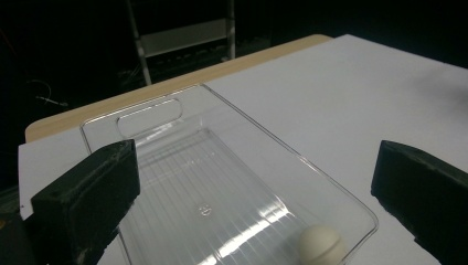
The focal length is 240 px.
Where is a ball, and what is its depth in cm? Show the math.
Position in the image: (319, 243)
Edge pixels: (298, 245), (344, 245)
Span in the image = 344 - 298 = 46 px
Real span ≈ 3.7 cm
Depth = focal length · real span / span in the image = 240 · 3.7 / 46 = 19.3 cm
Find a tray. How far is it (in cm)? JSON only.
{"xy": [221, 166], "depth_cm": 31.1}
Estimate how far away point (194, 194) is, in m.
0.28
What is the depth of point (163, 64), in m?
2.12
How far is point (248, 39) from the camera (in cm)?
249.7
